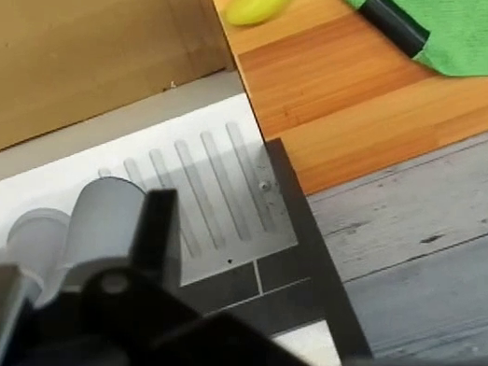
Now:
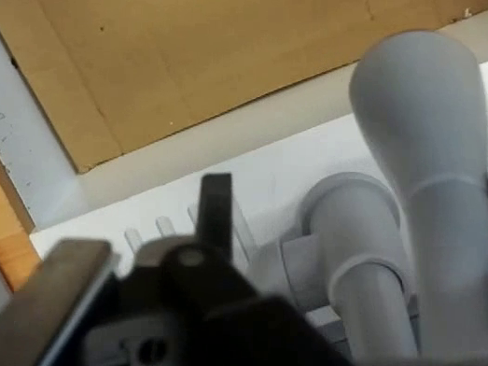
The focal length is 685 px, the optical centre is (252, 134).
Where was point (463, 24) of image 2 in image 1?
[167, 93]
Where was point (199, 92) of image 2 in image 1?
out of view
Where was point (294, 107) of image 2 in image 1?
[22, 156]
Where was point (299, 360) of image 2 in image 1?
on the gripper
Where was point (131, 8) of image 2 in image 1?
out of view
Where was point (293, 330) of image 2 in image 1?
on the gripper
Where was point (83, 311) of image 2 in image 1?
on the gripper
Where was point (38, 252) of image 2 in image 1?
out of view
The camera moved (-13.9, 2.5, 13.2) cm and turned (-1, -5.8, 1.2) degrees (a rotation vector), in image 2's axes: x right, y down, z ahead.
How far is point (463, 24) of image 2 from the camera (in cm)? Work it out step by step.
Match in image 1: (167, 93)
Lens distortion: small
With the camera's turn undone = (167, 93) rotated by (1, 5.8, -1.2) degrees = (236, 82)
Shift in x = 236 - 463 = -227 px
Pixels from centre = 236 - 252 = -16 px
Depth = (focal length * move right - pixels from centre * move ahead) / shift = (685 * (-13.9) - (-16) * 13.2) / (-227) = (-9521.5 - (-211.2)) / (-227) = -9310.3 / (-227) = 41.0 cm
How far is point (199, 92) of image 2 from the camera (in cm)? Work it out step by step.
Match in image 1: out of view, so can't triangulate
Estimated depth ≈ 42.4 cm
